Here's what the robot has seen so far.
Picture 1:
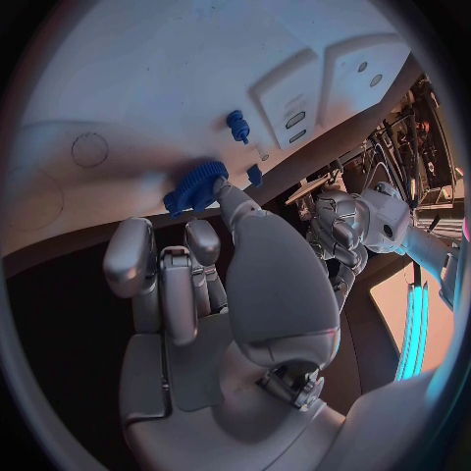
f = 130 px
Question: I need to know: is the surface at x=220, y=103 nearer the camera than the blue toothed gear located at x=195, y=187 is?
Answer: yes

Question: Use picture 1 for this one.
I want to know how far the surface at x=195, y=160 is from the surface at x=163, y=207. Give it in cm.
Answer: approximately 7.6 centimeters

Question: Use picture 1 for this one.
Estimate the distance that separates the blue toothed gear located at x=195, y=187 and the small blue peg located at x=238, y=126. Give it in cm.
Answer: approximately 5.9 centimeters

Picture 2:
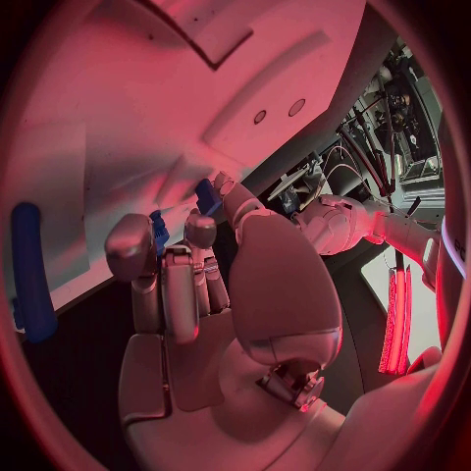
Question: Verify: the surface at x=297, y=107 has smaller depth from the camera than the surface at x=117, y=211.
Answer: no

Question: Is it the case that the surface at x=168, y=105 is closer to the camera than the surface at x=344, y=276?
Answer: yes

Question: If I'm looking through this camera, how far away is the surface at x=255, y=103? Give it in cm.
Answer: approximately 7.4 centimeters

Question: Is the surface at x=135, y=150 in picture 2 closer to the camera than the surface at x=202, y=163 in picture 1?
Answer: yes

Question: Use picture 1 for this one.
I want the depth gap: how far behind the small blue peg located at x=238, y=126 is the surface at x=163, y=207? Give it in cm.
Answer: approximately 7.4 centimeters

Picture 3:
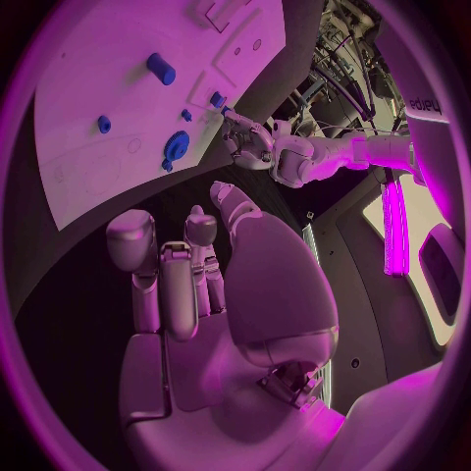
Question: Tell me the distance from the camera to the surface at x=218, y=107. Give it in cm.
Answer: approximately 22.0 centimeters

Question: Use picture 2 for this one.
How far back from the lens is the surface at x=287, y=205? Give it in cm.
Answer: approximately 195.7 centimeters

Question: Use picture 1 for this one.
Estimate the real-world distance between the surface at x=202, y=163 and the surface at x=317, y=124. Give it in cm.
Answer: approximately 15.2 centimeters

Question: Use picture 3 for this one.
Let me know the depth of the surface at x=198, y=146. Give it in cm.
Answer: approximately 32.7 centimeters

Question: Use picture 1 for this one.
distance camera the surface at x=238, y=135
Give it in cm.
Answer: approximately 8.7 centimeters

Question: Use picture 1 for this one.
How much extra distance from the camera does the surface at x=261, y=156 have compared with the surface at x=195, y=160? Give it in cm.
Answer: approximately 2.2 centimeters

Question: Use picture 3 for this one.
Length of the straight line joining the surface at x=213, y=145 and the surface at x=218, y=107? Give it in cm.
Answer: approximately 19.0 centimeters

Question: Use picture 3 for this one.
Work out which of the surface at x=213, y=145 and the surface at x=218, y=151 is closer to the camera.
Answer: the surface at x=213, y=145

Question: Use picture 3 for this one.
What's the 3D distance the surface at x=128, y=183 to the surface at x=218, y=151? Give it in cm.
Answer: approximately 36.1 centimeters

